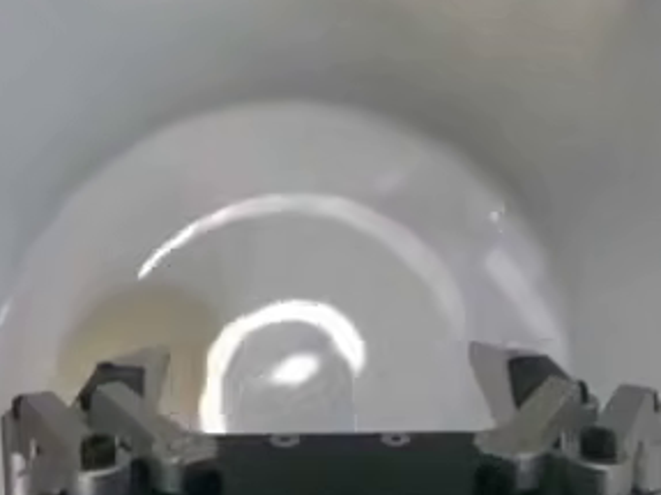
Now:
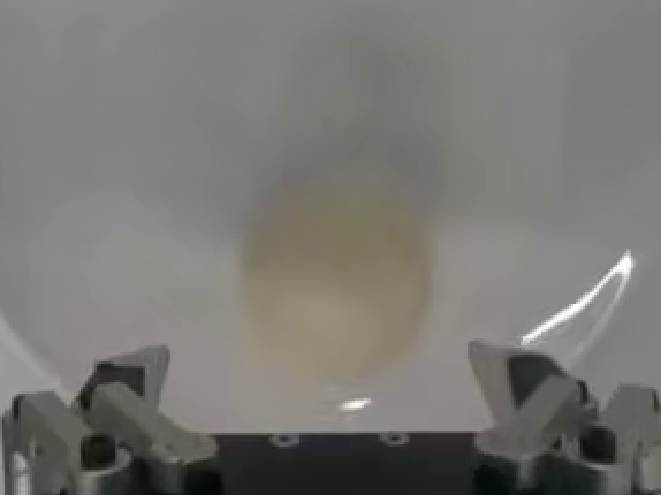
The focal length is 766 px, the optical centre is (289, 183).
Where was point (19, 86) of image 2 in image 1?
[61, 355]
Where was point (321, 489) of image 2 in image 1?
on the gripper
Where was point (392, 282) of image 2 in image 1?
out of view
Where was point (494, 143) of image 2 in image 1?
hidden
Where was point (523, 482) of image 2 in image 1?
on the gripper
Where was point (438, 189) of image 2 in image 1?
hidden
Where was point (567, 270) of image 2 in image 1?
out of view
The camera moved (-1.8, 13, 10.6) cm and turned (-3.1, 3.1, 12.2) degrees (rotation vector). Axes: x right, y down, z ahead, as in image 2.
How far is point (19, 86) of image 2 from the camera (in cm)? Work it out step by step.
Match in image 1: (61, 355)
Lens distortion: small
Corrected for the turn = (61, 355) rotated by (3.1, -3.1, -12.2) degrees = (56, 363)
Shift in y = 363 - 86 = 277 px
Pixels from centre = 363 - 183 = 180 px
Depth = (focal length · move down - pixels from centre · move ahead) / shift = (766 · 13 - 180 · 10.6) / 277 = (9958 - 1908) / 277 = 8050 / 277 = 29.1 cm
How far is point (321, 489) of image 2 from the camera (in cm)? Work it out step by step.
Match in image 1: it moves with the camera, so can't triangulate
Depth by eye ≈ 15.0 cm
